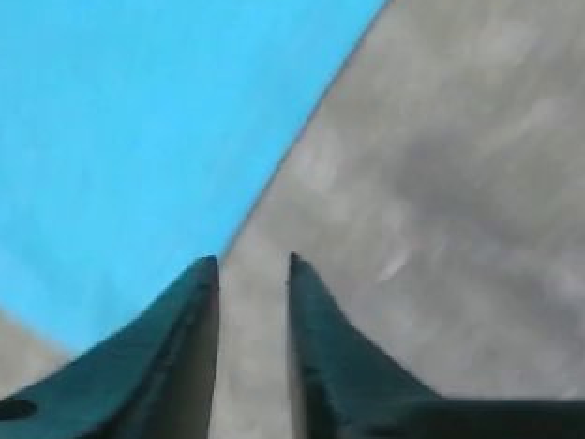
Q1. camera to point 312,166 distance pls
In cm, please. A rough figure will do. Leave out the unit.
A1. 24

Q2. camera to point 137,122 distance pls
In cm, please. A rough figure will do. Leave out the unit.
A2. 23

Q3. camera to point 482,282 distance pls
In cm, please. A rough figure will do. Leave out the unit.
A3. 26

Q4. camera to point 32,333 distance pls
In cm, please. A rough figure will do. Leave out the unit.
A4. 27

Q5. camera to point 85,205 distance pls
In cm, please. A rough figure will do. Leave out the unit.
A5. 24

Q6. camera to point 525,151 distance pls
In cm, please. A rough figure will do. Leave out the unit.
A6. 24

